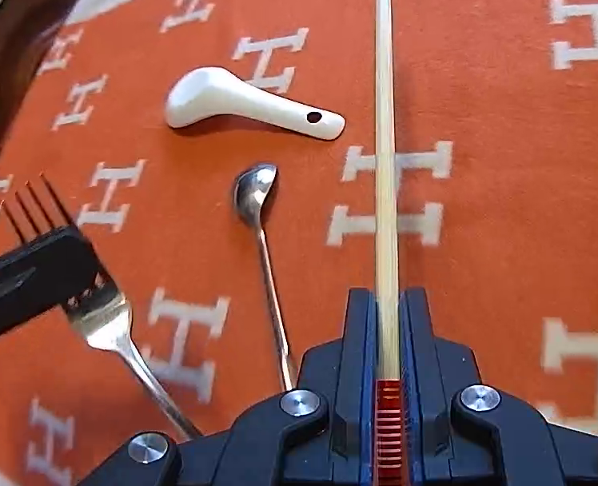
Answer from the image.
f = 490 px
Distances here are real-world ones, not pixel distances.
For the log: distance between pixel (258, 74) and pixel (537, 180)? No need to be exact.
approx. 6 inches

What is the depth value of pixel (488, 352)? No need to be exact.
approx. 6 inches

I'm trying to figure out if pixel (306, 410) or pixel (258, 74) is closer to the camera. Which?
pixel (306, 410)

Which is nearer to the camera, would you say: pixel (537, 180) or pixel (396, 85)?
pixel (537, 180)

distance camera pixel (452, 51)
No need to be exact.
approx. 8 inches

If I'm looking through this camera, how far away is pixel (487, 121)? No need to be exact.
approx. 7 inches

